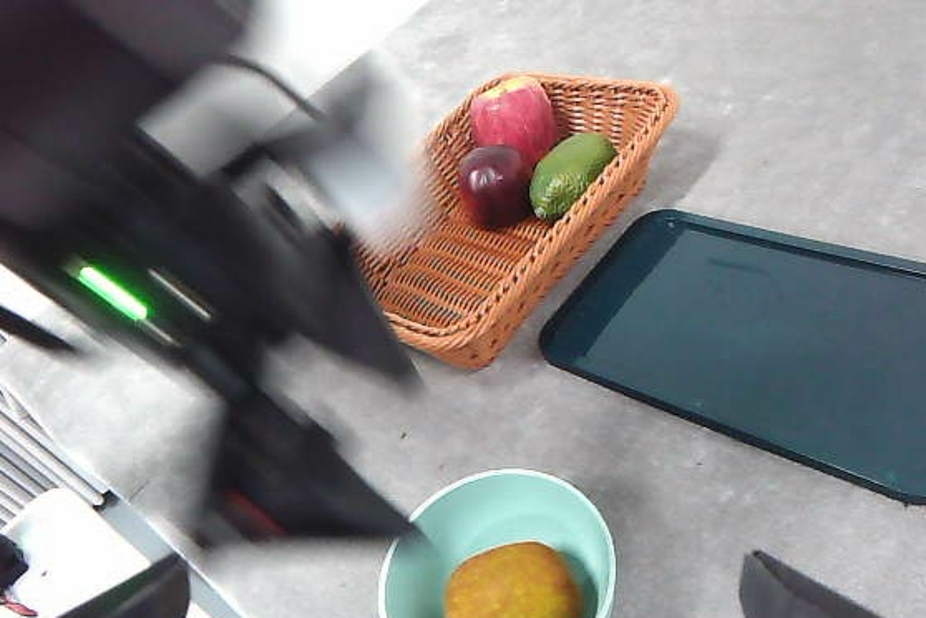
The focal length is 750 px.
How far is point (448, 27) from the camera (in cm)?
91.0
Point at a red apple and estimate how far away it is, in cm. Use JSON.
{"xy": [513, 113], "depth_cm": 59.8}
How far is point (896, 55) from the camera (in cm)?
60.8
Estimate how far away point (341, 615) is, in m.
0.441
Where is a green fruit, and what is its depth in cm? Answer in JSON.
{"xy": [571, 173], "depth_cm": 54.8}
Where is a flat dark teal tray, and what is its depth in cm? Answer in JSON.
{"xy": [775, 349], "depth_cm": 45.9}
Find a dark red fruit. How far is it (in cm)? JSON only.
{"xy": [493, 180], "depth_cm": 56.7}
